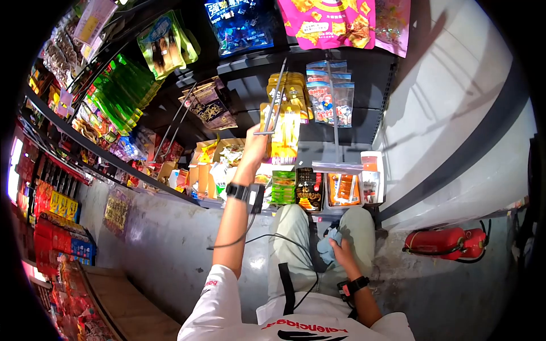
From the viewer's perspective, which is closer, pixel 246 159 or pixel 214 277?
pixel 214 277

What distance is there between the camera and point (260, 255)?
0.953 metres

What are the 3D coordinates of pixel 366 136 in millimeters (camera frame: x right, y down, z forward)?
(474, -217, 804)

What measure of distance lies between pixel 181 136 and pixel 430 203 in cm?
135.1

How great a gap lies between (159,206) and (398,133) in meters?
1.685

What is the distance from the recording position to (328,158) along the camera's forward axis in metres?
0.883

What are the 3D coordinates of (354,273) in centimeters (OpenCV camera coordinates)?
(24.7, 30.0, 44.6)

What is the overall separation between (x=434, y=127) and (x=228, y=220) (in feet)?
1.855

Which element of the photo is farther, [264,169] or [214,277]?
[264,169]

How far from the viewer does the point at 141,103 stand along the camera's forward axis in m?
0.481

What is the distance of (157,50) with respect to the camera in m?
0.326

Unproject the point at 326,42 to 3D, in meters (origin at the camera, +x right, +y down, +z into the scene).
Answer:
(0.083, -0.220, 0.212)

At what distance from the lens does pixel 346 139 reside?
0.866 meters

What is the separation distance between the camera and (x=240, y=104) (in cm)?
71.2

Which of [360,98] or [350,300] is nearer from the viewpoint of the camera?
[350,300]

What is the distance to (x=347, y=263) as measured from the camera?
1.520 ft

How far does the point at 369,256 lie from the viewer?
510 mm

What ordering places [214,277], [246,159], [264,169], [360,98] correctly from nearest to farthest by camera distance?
[214,277], [246,159], [360,98], [264,169]

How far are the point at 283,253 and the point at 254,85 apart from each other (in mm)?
638

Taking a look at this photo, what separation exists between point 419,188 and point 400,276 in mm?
754

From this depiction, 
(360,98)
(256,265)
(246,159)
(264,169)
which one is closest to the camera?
(246,159)

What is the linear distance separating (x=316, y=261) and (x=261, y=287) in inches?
14.65

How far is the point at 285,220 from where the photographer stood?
0.649 m
